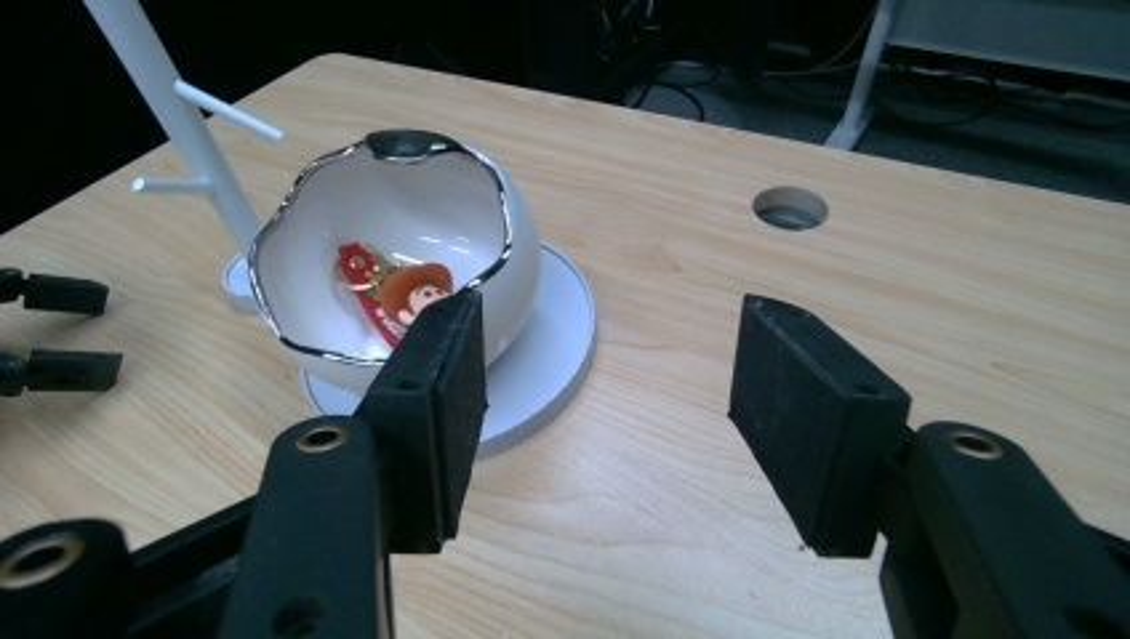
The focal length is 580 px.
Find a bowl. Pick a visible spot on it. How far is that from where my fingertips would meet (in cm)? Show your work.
Where the fingertips would meet: pixel (609, 352), depth ~ 11.2 cm
Bowl: pixel (401, 206), depth ~ 33.2 cm
Ahead = object depth - fingertip depth = 33.2 - 11.2 = 22.0 cm
Right of the fingertips ~ -10.2 cm
Down from the fingertips ~ -7.1 cm
Total distance = sqrt(ahead**2 + right**2 + down**2) = sqrt(22.0**2 + (-10.2)**2 + (-7.1)**2) = 25.3 cm
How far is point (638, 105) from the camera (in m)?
1.774
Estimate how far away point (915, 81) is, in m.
1.787
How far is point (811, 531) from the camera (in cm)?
8.0
